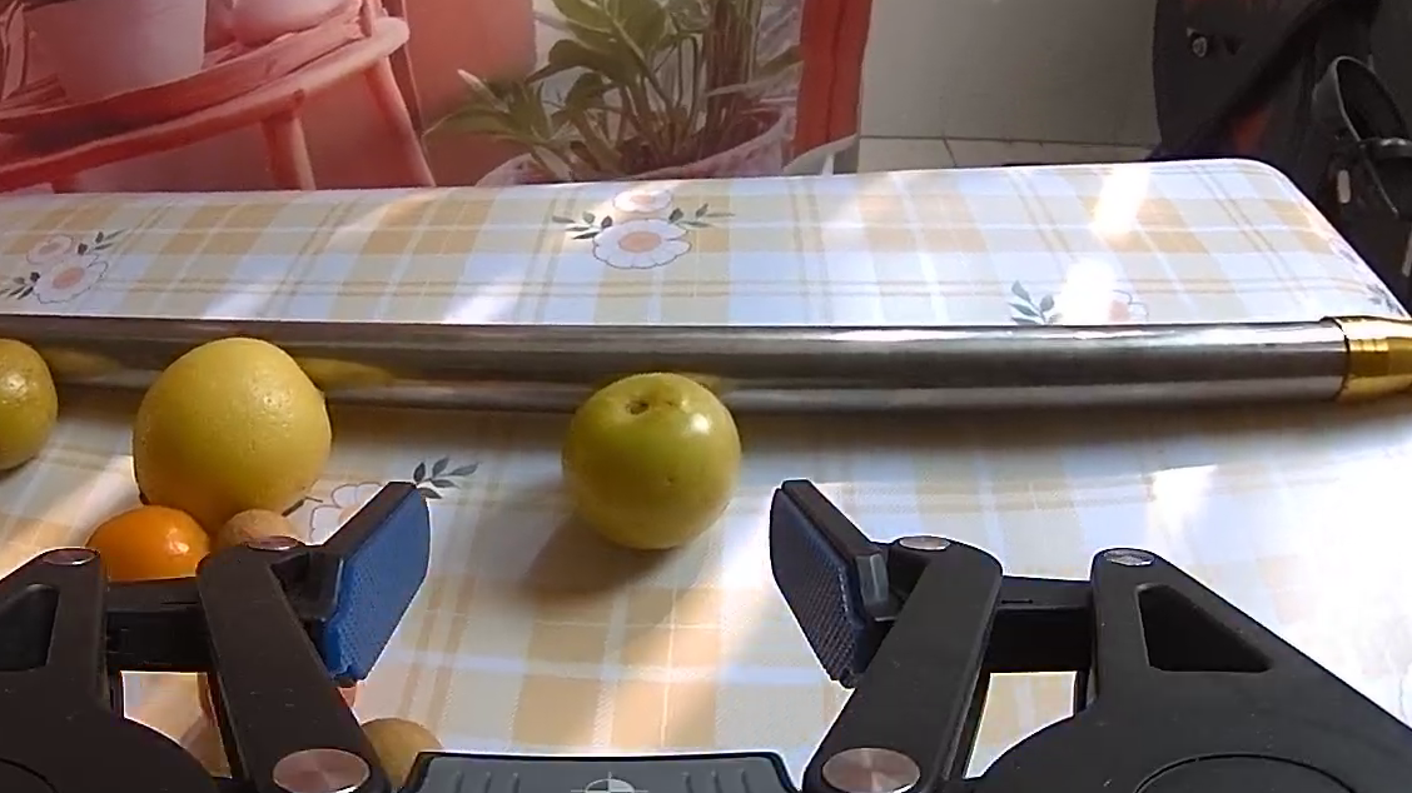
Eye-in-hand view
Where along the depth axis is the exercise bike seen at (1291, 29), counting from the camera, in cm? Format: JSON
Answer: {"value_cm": 75.1}
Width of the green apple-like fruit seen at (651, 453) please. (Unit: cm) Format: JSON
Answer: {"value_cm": 4.6}
